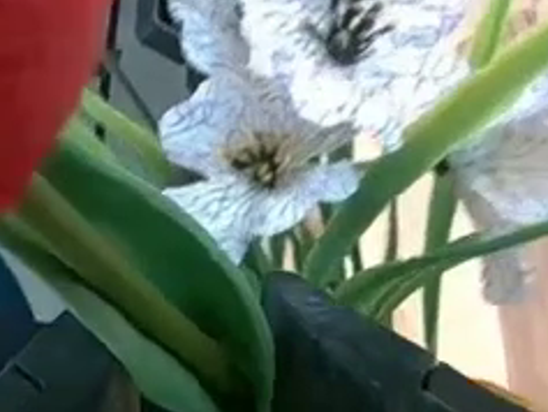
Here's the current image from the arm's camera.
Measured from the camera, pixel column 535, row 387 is thirty centimetres away.
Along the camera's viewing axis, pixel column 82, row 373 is seven centimetres out.
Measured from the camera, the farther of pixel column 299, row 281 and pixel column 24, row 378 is pixel column 299, row 281.
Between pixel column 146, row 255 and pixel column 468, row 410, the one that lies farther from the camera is pixel column 146, row 255.
